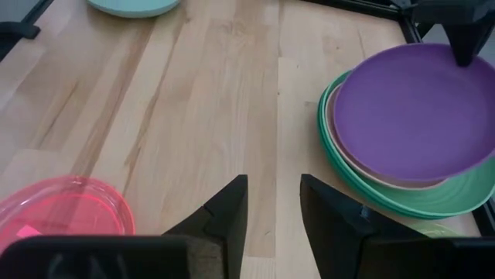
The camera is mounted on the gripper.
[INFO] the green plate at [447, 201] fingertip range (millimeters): 315
